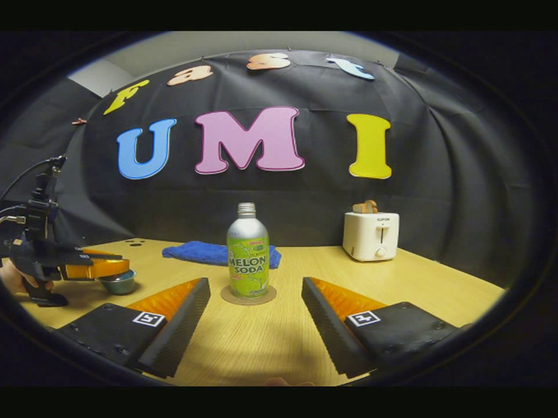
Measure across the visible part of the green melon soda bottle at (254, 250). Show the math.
Actual size ≈ 6.7 cm
Opposite edges: (228, 252), (269, 250)
Apparent size = √((269 − 228)² + (252 − 250)²) = 41 px
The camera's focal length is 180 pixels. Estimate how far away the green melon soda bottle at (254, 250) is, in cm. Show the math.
Distance from the camera = focal length × actual size / apparent size = 180 × 6.7 / 41 = 29.4 cm
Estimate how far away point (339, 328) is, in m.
0.070
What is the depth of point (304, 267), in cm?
47.4
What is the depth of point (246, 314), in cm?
24.9
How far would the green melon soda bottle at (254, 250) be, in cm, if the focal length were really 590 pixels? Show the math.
Distance from the camera = focal length × actual size / apparent size = 590 × 6.7 / 41 = 96.4 cm
